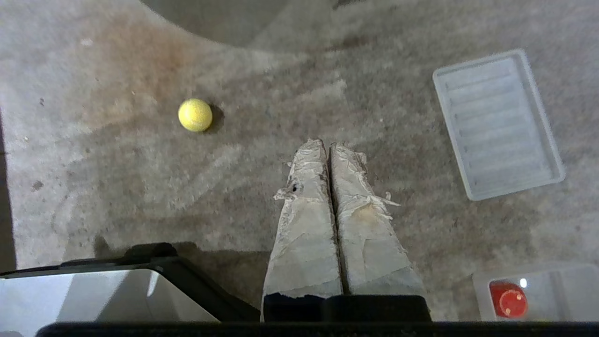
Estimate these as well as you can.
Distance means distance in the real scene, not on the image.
dist the point at (415, 130) to the point at (87, 171): 71.6 centimetres.
the point at (512, 222) depth value: 57.7 centimetres.
the point at (163, 78) range from camera: 67.1 centimetres.
viewer distance to the point at (219, 187): 63.6 centimetres.
range to the point at (122, 36): 69.1 centimetres.
the point at (332, 79) camera range: 63.5 centimetres.
measured depth of the point at (87, 171): 66.8 centimetres.
camera-to-point at (415, 130) distance: 60.9 centimetres.
